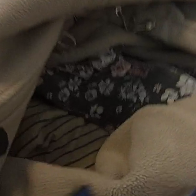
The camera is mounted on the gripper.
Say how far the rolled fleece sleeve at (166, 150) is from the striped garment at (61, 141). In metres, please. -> 0.124
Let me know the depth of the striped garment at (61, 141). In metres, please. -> 0.246
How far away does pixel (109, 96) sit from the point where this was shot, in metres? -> 0.273
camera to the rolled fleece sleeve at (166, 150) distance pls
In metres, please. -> 0.152
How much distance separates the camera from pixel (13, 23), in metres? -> 0.157
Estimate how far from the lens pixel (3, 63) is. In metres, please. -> 0.167
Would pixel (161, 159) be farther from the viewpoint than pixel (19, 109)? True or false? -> false
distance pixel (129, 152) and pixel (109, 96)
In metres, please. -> 0.113
